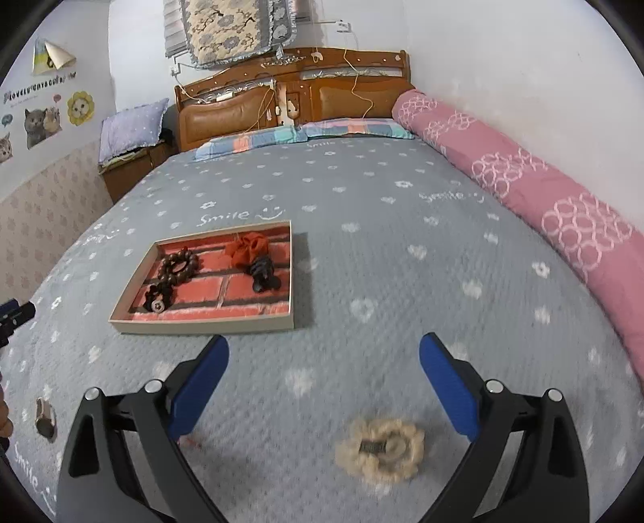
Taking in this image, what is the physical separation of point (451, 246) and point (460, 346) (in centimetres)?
22.7

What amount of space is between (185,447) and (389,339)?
0.953ft

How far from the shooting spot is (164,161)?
150.1cm

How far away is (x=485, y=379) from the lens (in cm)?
23.1

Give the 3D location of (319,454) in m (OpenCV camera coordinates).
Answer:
(-0.004, 0.194, 0.199)

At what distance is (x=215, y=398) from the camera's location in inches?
9.82

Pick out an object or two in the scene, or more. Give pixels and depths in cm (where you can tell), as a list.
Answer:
- wooden bead bracelet (179, 266)
- pink rolled quilt (523, 181): 50.1 cm
- orange scrunchie (248, 250): 40.1 cm

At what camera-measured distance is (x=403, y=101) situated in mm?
1277

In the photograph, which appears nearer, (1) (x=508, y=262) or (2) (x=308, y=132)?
(1) (x=508, y=262)

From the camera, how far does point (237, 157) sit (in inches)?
44.51

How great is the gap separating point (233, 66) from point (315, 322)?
1950 mm

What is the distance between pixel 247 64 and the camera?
132.3 centimetres

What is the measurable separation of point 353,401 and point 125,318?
413 millimetres

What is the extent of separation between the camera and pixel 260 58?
1301mm

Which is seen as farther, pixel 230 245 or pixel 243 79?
pixel 243 79

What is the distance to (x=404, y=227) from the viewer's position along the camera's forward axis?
0.502 m

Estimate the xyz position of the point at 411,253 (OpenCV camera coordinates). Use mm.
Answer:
(160, -20, 432)

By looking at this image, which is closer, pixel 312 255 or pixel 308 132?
pixel 312 255
